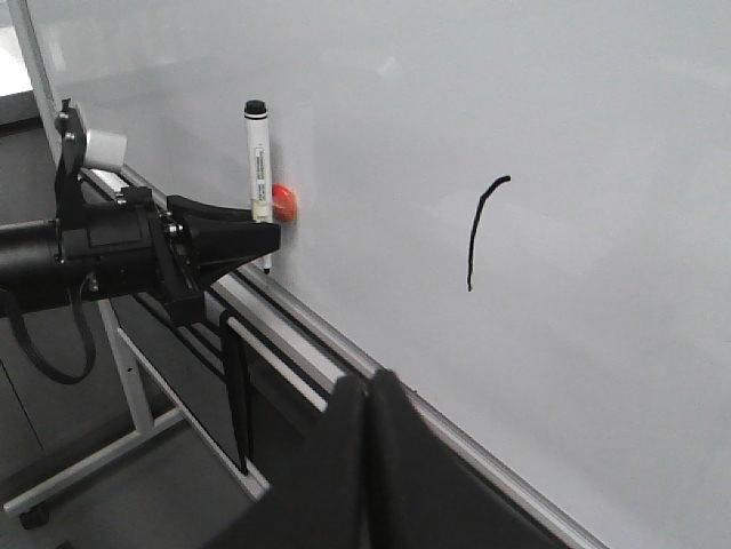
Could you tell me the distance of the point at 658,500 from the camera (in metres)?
0.267

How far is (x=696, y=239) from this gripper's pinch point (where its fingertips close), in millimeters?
160

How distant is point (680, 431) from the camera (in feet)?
0.806

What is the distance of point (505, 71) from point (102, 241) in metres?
0.247

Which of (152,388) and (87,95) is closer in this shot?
(87,95)

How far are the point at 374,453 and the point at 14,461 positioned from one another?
131.9cm

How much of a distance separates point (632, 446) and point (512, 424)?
72mm

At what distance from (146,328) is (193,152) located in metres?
0.458

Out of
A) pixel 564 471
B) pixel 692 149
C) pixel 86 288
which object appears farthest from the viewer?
pixel 86 288

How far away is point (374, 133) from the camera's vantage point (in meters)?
0.320

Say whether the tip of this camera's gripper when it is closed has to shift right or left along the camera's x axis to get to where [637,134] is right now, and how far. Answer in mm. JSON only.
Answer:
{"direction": "right", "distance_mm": 101}

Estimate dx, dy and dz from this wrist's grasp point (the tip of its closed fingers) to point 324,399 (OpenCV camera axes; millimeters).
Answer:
(-42, 94, 398)

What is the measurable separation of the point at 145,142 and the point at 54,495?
1.002 m

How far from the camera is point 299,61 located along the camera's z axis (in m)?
0.345

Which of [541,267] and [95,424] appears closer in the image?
[541,267]

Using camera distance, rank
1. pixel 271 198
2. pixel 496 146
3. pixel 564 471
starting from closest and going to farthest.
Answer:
pixel 496 146 → pixel 564 471 → pixel 271 198

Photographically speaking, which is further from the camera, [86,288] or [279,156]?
[279,156]

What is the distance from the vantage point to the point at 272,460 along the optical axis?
2.355 ft

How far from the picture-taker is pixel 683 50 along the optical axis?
193 millimetres

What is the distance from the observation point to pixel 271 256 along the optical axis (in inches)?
18.62

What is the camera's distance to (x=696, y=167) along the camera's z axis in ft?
0.669

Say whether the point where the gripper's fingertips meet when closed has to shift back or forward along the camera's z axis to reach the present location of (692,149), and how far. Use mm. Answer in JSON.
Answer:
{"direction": "forward", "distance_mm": 85}

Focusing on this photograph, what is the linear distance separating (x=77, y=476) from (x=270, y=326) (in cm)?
98.2

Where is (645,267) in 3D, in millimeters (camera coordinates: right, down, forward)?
(112, 2, 230)

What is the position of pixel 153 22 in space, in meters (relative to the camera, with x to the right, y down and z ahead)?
(-0.180, -0.199, 0.469)

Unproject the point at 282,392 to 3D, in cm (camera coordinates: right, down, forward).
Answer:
(-9.3, 13.9, 60.0)

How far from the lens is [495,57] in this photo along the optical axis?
24.6cm
